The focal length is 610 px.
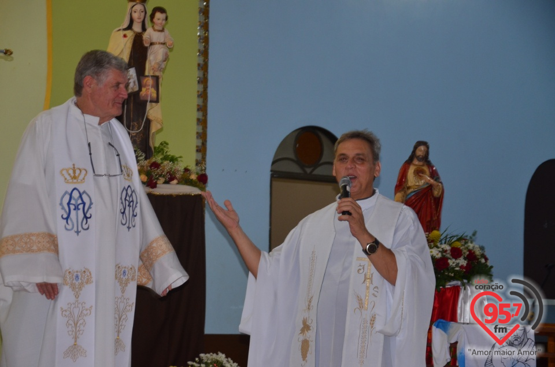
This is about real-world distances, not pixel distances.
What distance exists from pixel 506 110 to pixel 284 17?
4.17 m

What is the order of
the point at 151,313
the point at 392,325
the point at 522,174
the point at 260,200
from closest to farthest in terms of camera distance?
the point at 392,325 → the point at 151,313 → the point at 260,200 → the point at 522,174

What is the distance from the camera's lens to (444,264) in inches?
280

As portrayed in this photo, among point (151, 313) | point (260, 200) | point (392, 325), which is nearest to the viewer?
point (392, 325)

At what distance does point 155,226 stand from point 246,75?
4.74 meters

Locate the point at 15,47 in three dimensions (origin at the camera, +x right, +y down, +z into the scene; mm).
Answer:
(-3035, -1573, 7117)

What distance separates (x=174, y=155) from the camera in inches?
309

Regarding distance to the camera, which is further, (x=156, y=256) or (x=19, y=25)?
(x=19, y=25)

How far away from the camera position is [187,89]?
805cm

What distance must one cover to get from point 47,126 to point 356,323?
221 cm

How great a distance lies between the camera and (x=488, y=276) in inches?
300

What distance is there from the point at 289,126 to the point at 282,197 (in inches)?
40.5

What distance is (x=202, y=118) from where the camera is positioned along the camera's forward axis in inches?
317

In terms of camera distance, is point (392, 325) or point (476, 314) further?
point (476, 314)

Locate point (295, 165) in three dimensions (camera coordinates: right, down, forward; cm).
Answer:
(26, -26, 893)

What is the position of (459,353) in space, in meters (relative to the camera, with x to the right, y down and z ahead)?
(2.10, 1.96, 7.08)

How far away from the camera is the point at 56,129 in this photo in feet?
12.1

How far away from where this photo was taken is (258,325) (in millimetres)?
4004

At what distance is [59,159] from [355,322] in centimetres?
202

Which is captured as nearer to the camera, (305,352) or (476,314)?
(305,352)

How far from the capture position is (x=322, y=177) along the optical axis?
9.16 meters

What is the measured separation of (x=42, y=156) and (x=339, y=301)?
6.56 feet

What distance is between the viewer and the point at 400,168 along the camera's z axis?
9.34 metres
